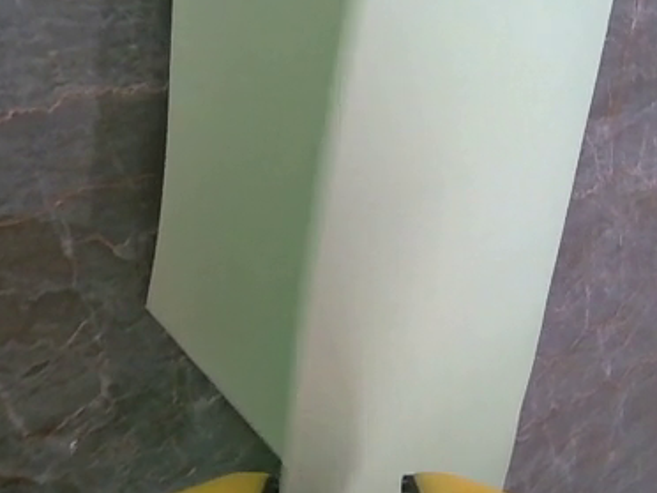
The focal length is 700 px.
> How far is point x=244, y=477 from where the picture was taken?
8.6 cm, roughly.
> How much distance lies between point x=244, y=477 and point x=188, y=301, point to point?
It comes to 2.7 cm.
> How distant is point x=168, y=128 from point x=608, y=264?
13.2 cm
> Estimate, in the real 3D scene, the distance from point x=101, y=121 to point x=620, y=73.
~13.1 cm
> Tell me how far into the scene point x=608, y=264 sits, measured from the camera.
Point x=608, y=264 sits about 18.6 cm away.
> Measured from the camera, is point x=604, y=91 farther than point x=168, y=128?
yes
> Tell me the distance from the viewpoint to point x=188, y=301.
Estimated at 10.1 cm.
> hey which is further back, point x=620, y=73 or point x=101, y=121
Point x=620, y=73 sits farther back.
